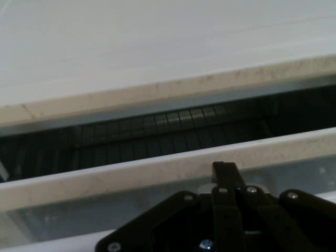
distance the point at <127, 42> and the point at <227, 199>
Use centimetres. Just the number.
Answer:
19.8
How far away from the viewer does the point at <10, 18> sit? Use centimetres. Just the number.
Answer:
35.1
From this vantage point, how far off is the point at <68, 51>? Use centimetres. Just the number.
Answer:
28.1
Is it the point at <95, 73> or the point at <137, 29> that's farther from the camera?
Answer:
point at <137, 29>
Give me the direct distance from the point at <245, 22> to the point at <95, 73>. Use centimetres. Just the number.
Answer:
14.4
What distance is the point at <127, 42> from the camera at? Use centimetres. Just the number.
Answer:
28.4
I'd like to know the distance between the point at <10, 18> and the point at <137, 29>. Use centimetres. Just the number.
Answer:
15.3
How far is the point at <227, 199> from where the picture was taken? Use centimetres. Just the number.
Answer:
12.7
